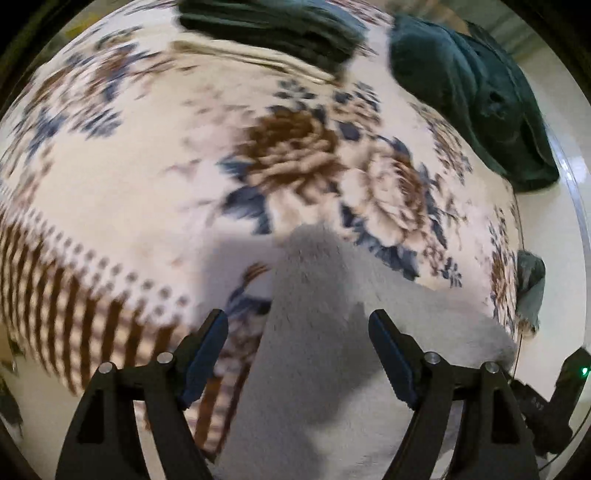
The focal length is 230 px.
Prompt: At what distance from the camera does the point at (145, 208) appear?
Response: The camera is 191 mm from the point at (145, 208).

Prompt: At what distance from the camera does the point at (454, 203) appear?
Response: The camera is 381 mm from the point at (454, 203).

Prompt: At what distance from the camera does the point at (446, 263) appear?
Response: The camera is 339 mm from the point at (446, 263).

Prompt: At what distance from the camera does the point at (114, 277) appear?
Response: The camera is 168 mm from the point at (114, 277).

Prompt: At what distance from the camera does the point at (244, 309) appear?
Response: The camera is 215 mm from the point at (244, 309).

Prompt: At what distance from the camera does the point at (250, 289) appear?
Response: The camera is 221 mm from the point at (250, 289).

